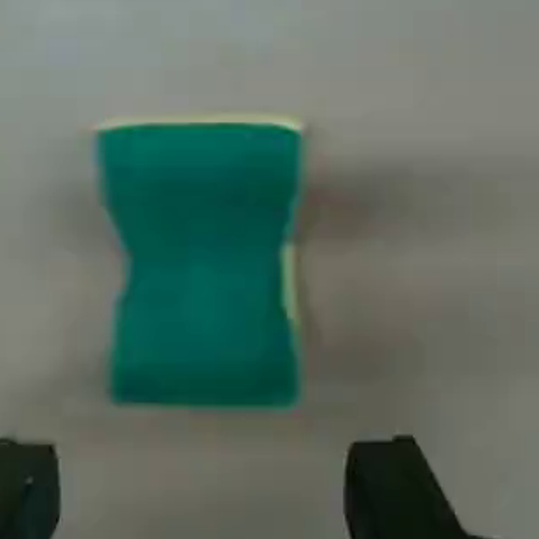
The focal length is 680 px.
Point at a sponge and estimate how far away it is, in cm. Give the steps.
Location: (200, 191)
Endpoints: (199, 118), (199, 405)
Apparent size = 405 - 118 = 287 px
True size ≈ 9.9 cm
Depth = focal length × true size / apparent size = 680 × 9.9 / 287 = 23.5 cm
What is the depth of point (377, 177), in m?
0.25
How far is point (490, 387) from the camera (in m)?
0.27
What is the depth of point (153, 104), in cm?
24.3
